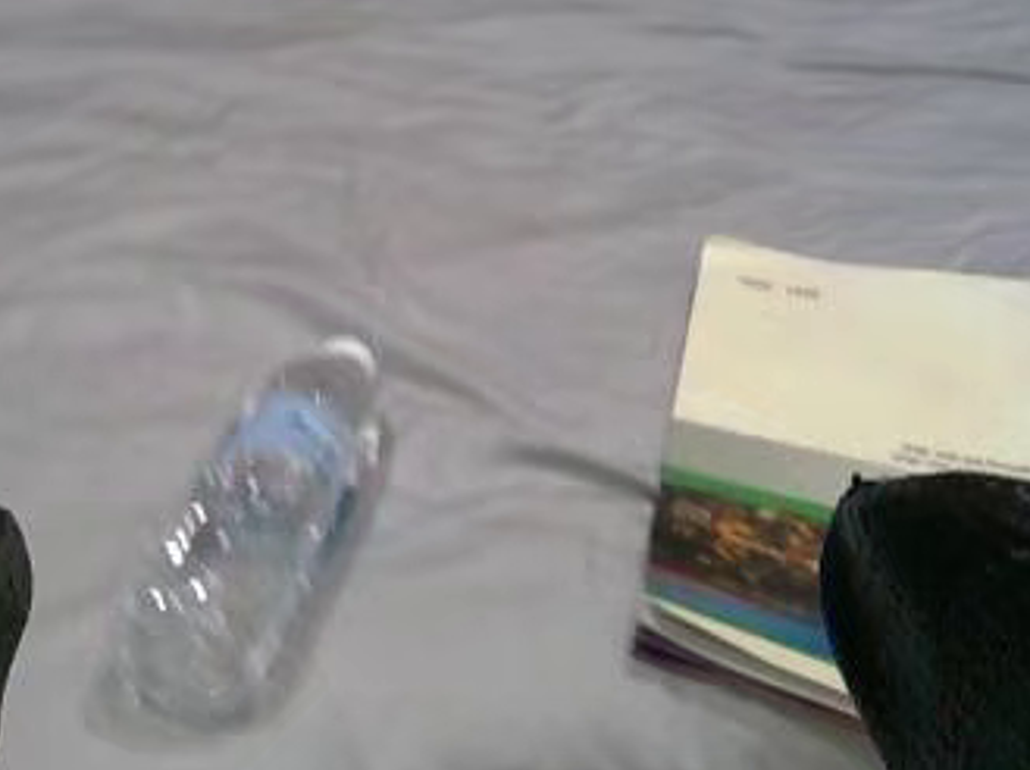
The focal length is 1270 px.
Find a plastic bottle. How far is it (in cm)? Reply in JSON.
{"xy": [239, 536], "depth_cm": 49.0}
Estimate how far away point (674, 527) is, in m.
0.499
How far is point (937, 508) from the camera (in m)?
0.088
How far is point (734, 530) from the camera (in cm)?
49.9
